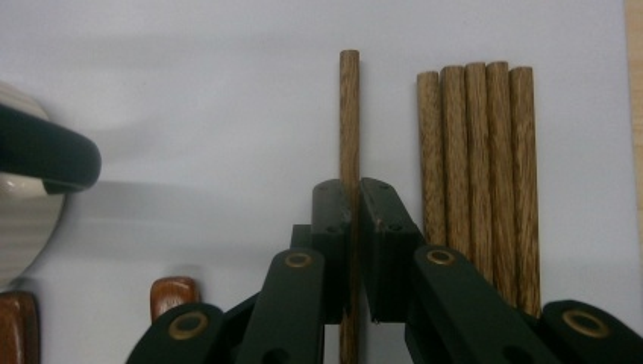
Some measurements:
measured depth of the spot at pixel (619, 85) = 110mm
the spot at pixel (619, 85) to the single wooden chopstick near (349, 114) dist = 91mm
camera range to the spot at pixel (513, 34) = 114mm
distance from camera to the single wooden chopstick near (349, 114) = 114mm
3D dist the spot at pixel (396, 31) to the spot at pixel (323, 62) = 29mm
